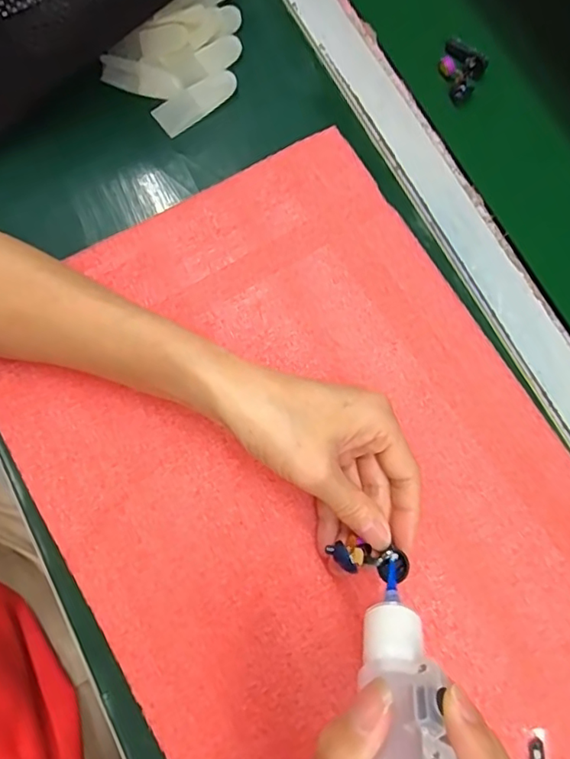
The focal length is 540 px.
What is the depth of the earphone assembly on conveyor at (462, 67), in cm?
37.4
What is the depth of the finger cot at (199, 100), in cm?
35.9
